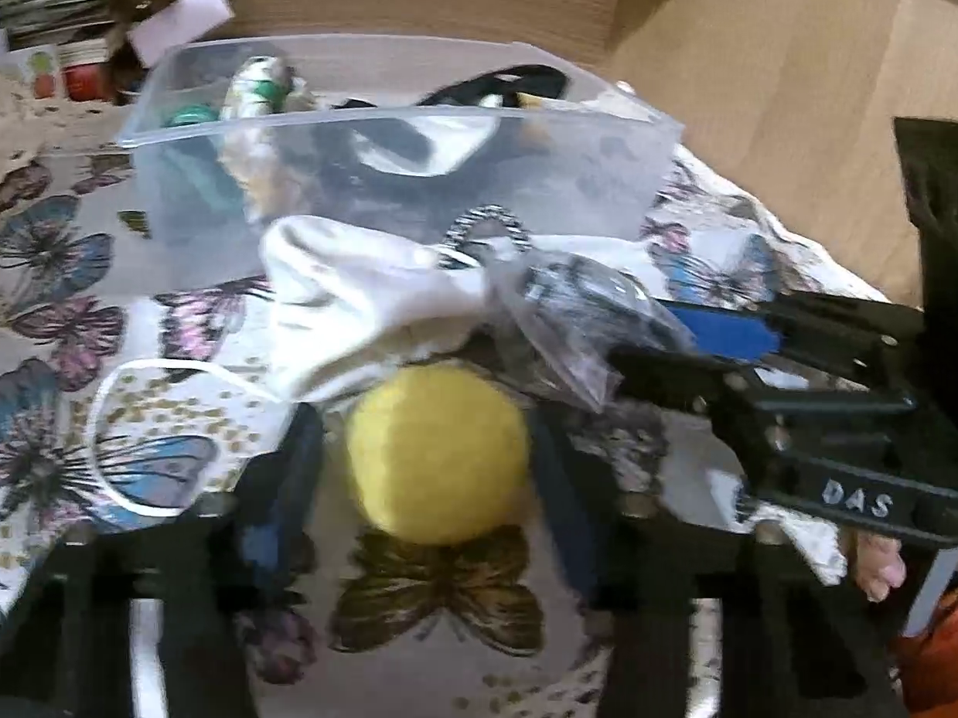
Q: will need to grip the yellow felt ball at (436, 444), how wide is it
A: 4.3 cm
